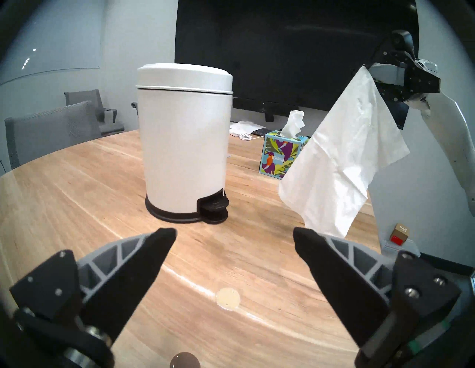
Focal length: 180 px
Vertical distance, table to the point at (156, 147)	5.6 in.
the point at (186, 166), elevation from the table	4.6 in.
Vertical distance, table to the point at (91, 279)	6.7 in.
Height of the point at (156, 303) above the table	0.0 in.
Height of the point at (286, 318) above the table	0.0 in.
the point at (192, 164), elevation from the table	4.7 in.
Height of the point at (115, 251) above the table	6.7 in.
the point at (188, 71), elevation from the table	10.2 in.
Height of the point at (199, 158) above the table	5.1 in.
